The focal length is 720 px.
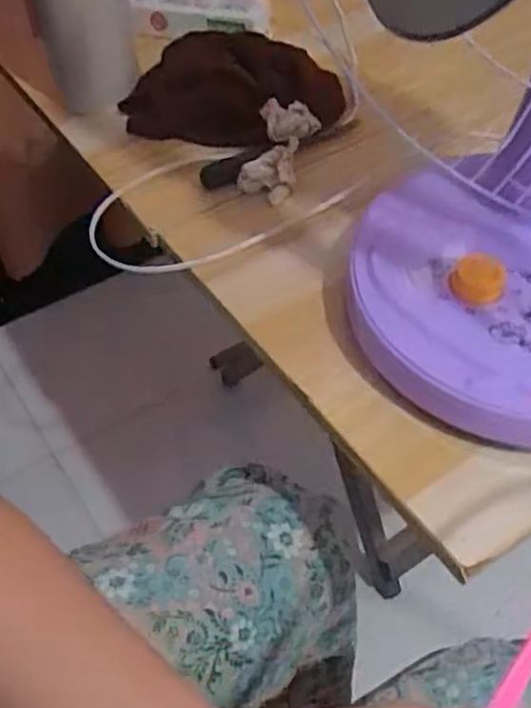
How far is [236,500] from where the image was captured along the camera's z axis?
552mm

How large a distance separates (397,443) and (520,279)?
0.13 meters

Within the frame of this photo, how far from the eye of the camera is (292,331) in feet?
1.68

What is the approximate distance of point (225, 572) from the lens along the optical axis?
1.624 ft

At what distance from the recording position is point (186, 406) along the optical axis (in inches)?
46.46

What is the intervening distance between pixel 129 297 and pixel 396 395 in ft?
2.71

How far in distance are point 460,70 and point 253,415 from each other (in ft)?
2.06

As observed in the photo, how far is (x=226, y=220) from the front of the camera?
1.998 feet

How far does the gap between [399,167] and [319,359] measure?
0.569ft

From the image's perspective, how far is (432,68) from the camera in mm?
674

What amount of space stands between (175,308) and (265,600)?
760 millimetres

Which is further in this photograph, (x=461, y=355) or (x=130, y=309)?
(x=130, y=309)

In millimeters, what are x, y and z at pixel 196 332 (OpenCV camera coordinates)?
(-116, -35, 1199)

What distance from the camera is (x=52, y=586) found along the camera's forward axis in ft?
1.02

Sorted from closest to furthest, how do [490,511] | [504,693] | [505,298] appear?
[504,693] → [490,511] → [505,298]

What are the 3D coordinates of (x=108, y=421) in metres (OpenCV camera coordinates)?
(-0.264, 0.113, 1.199)

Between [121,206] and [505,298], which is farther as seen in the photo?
[121,206]

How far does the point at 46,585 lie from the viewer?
0.31m

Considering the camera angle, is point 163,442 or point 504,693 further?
point 163,442

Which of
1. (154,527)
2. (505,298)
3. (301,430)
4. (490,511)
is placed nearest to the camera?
(490,511)

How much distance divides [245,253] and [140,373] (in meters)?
0.69

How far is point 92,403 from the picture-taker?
1212mm

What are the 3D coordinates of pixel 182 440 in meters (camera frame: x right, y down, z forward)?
(-0.137, 0.141, 1.168)
